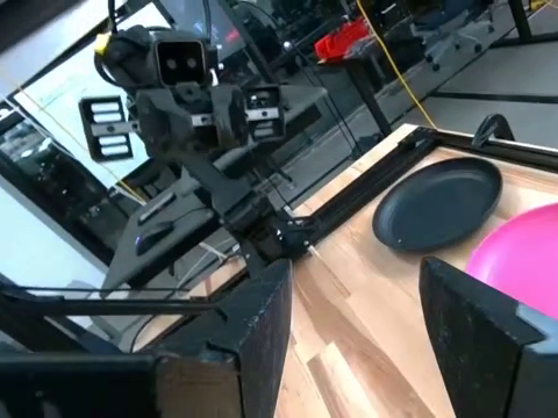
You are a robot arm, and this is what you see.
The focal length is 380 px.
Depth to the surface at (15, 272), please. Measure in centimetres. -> Maybe 311.1 cm.
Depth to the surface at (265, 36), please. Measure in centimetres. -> Maybe 336.6 cm.
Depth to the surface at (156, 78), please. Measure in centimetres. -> Maybe 38.5 cm.
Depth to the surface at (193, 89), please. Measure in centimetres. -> Maybe 38.3 cm.
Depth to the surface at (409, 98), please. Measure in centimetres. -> Maybe 335.8 cm.
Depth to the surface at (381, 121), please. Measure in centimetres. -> Maybe 274.1 cm.
